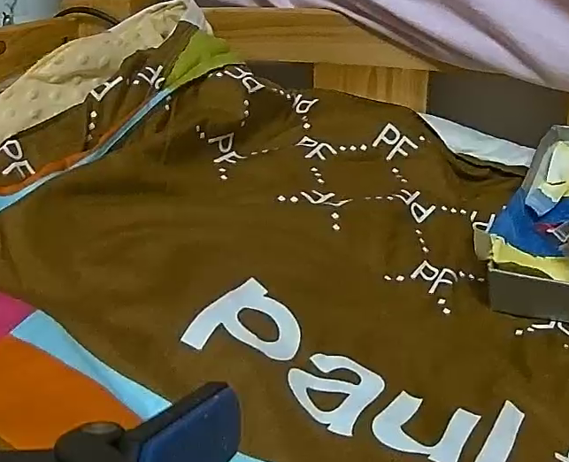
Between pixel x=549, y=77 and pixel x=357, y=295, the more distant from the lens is pixel x=549, y=77.
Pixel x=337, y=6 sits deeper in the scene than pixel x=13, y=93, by 5.7 inches.
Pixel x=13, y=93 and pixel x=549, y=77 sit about 18.5 inches from each other.
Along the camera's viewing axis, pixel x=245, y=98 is 20.7 inches out.
